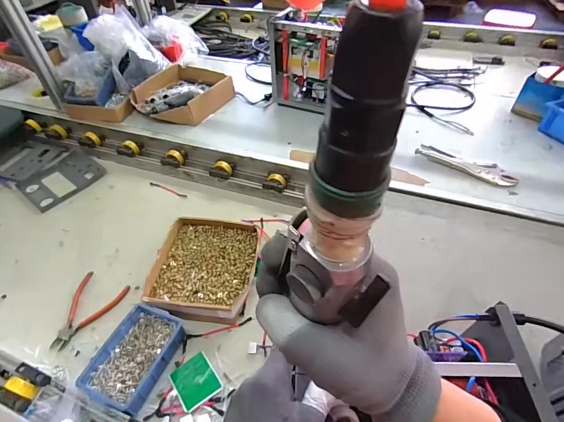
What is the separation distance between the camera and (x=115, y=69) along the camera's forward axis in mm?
914

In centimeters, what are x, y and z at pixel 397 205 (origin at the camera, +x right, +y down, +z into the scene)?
(24.7, -1.2, 68.0)

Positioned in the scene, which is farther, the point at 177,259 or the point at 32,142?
the point at 32,142

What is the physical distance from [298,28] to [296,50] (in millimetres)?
53

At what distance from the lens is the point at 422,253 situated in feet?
1.949

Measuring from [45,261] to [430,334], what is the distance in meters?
0.763

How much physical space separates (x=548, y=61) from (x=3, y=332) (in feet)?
6.389

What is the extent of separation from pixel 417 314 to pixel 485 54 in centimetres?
132.8

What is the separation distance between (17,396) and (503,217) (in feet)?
2.919

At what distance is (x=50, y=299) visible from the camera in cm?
62.8

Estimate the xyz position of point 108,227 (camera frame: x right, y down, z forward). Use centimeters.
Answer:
(-41.6, 3.9, 76.0)

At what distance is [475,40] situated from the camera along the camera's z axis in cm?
138.5

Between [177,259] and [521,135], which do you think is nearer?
[177,259]

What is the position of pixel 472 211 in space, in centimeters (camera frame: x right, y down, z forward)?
(38.9, 0.0, 64.8)

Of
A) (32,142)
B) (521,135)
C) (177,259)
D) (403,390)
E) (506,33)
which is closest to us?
(403,390)

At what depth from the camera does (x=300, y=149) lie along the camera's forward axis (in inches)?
31.98

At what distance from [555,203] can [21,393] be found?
1.018 m

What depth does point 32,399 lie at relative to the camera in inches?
18.67

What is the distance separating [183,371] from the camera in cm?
53.0

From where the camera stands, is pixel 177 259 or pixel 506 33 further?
pixel 506 33

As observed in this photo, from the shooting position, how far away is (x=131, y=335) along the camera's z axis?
548 mm

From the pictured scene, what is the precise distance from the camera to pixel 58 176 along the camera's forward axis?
2.902 ft

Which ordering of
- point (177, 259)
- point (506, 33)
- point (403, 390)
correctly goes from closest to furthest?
point (403, 390)
point (177, 259)
point (506, 33)
